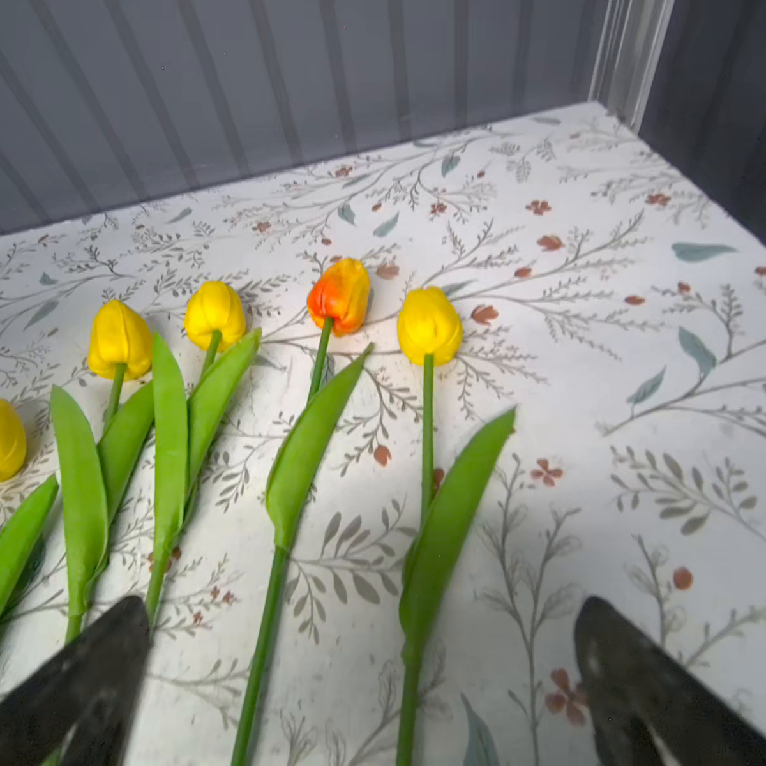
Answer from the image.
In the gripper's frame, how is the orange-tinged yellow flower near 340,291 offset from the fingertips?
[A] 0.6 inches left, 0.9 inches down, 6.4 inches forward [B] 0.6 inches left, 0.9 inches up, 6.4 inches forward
[B]
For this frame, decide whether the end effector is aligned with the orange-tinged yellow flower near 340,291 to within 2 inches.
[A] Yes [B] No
[A]
